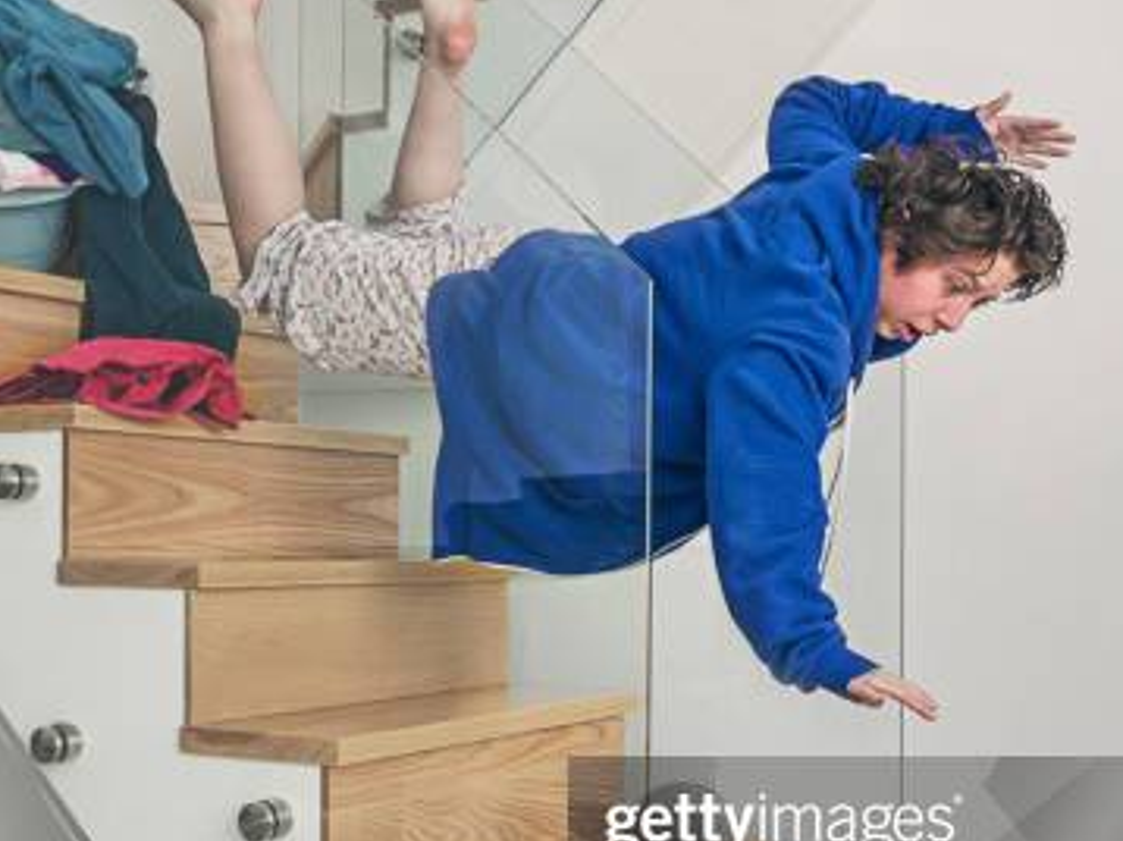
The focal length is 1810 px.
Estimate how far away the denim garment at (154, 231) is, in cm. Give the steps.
Opposite edges: (125, 95), (234, 360)
Physical size ~ 39.0 cm
Apparent size = sqrt((234 - 125)**2 + (360 - 95)**2) = 287 px
Depth = focal length * physical size / apparent size = 1810 * 39.0 / 287 = 246.0 cm
